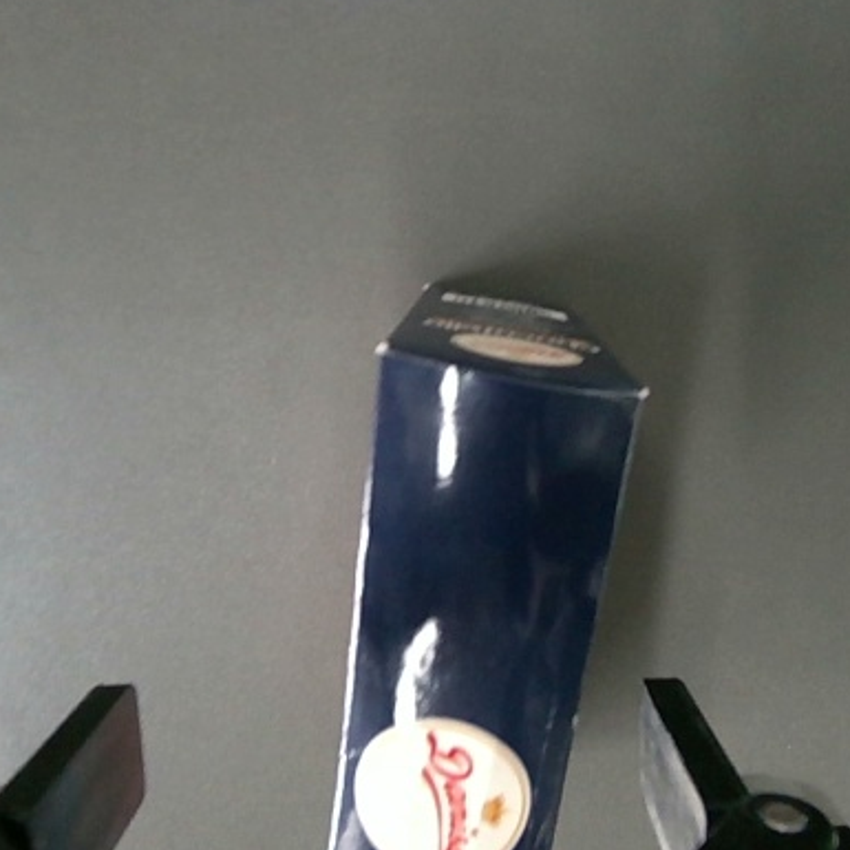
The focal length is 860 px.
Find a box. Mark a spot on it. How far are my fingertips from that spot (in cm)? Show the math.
Where the fingertips would meet: pixel (382, 681), depth ≈ 16.3 cm
Box: pixel (506, 407), depth ≈ 12.8 cm
Forward = object depth - fingertip depth = 12.8 - 16.3 = -3.5 cm
Right of the fingertips ≈ 2.1 cm
Down from the fingertips ≈ -5.2 cm
Distance = √(forward² + right² + down²) = √((-3.5)² + 2.1² + (-5.2)²) = 6.6 cm
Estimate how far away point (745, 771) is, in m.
0.28
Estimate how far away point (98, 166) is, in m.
0.25
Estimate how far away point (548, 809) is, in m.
0.15
